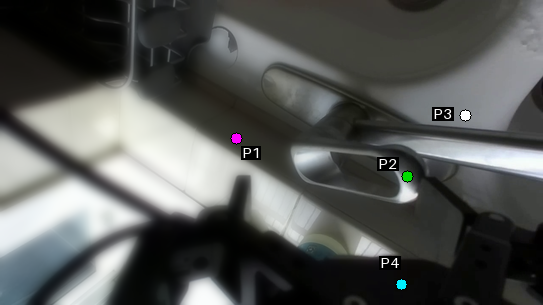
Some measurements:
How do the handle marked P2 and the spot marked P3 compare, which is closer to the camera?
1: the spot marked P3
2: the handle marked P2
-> 2
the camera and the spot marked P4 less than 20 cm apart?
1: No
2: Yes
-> 2
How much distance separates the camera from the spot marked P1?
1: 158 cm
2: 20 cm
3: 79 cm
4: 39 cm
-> 4
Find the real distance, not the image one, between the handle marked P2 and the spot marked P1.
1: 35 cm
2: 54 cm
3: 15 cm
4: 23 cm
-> 4
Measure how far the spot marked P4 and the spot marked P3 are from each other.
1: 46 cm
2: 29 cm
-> 2
